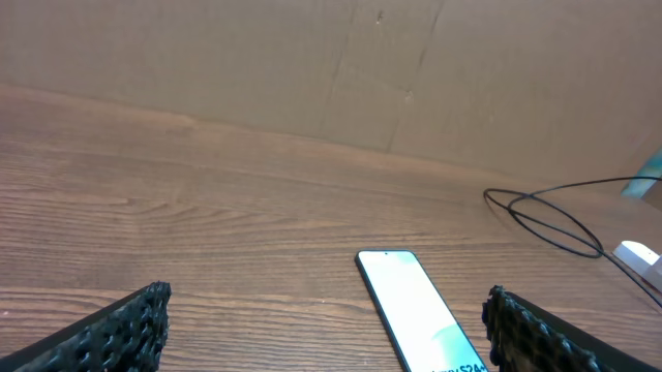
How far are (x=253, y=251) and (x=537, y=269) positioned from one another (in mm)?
380

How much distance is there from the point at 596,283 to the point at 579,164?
0.45m

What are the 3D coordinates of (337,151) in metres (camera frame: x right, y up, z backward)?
(0.011, 0.064, -0.609)

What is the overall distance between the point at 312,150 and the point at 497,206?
340 mm

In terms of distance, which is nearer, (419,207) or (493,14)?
(419,207)

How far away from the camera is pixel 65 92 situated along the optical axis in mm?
512

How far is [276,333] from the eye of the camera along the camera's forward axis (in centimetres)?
27.1

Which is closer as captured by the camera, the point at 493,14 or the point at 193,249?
the point at 193,249

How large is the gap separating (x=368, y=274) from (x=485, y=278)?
0.535 feet

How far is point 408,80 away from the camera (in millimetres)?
607

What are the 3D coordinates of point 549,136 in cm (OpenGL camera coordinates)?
(48.4, 11.1, -73.9)

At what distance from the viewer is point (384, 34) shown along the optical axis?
1.829 ft

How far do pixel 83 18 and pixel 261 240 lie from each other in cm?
41.6

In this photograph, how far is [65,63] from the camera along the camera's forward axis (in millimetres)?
492

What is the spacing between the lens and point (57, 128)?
17.01 inches

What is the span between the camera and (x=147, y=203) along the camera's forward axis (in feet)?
1.18

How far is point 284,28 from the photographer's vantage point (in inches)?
20.63

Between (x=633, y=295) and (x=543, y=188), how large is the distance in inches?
12.56

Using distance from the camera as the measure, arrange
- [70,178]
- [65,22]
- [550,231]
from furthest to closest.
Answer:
[550,231]
[65,22]
[70,178]

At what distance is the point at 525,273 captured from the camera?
1.445ft

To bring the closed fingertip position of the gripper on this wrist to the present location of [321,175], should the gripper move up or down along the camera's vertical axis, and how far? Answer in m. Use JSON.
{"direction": "up", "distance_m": 0.052}

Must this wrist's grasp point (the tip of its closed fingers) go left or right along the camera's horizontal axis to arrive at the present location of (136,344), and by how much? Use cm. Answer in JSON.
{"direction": "left", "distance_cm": 4.7}

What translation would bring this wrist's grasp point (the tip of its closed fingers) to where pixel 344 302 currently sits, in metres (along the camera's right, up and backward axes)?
(0.013, -0.075, -0.222)

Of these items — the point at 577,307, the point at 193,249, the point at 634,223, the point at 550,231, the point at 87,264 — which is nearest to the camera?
the point at 87,264

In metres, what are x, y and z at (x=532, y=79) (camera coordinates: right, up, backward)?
(0.393, 0.212, -0.654)

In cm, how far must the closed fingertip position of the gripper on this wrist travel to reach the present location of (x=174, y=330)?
20.8

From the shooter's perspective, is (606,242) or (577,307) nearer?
(577,307)
